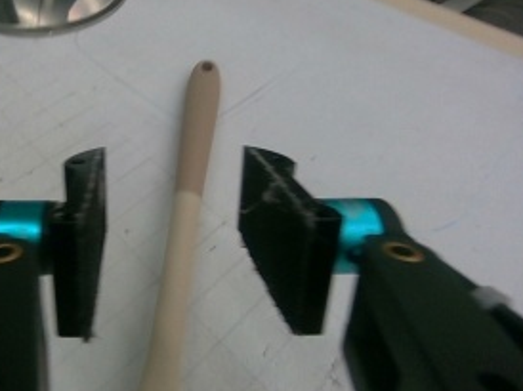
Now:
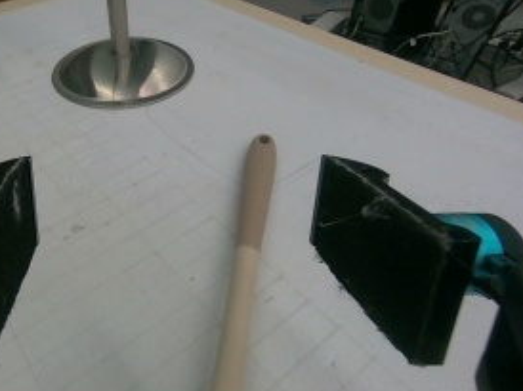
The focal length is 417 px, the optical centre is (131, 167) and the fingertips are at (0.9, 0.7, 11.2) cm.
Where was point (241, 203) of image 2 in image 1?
[181, 140]
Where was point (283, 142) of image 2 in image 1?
[228, 68]
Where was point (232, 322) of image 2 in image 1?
[170, 278]
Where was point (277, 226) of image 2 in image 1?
[221, 164]
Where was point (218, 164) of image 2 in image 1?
[156, 97]
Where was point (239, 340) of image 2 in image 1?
[178, 297]
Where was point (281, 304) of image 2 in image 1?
[225, 252]
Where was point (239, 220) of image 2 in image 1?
[179, 161]
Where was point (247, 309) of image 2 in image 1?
[187, 264]
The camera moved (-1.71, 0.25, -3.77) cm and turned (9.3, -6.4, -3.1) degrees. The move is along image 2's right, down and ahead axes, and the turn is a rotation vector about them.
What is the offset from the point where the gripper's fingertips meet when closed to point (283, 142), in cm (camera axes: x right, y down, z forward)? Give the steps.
Match in image 1: (228, 68)
Lens distortion: small
Corrected for the turn = (228, 68) rotated by (-9.3, 6.4, 3.1) degrees = (279, 142)
Disparity in x = 279 - 283 = -4 px, too small to triangulate
Estimated depth ≈ 33.3 cm
Right of the camera = (x - centre x) · depth / focal length = (283 - 131) · 33.3 / 417 = 12.1 cm
Down from the camera = (y - centre y) · depth / focal length = (142 - 167) · 33.3 / 417 = -2.0 cm
From the fingertips = (right, down, depth) - fingertips = (12.1, -2.0, 33.3) - (0.9, 0.7, 11.2) = (11.2, -2.7, 22.1) cm
Would closing now pinch that exact spot? no
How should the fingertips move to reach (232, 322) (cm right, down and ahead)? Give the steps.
Match in image 1: (170, 278)
Lens distortion: small
Corrected for the turn = (170, 278) rotated by (-9.3, 6.4, 3.1) degrees = (213, 361)
Disparity in y = 361 - 322 = 39 px
Pixels from centre = 361 - 167 = 194 px
Depth = (focal length · move down - pixels from centre · move ahead) / disparity = (417 · 0.25 - 194 · (-3.77)) / 39 = (104.25 - (-731.38)) / 39 = 835.63 / 39 = 21.4 cm
Right of the camera = (x - centre x) · depth / focal length = (232 - 131) · 21.4 / 417 = 5.2 cm
Down from the camera = (y - centre y) · depth / focal length = (322 - 167) · 21.4 / 417 = 8.0 cm
From the fingertips = (right, down, depth) - fingertips = (5.2, 8.0, 21.4) - (0.9, 0.7, 11.2) = (4.3, 7.3, 10.2) cm
Would closing now pinch that exact spot? no
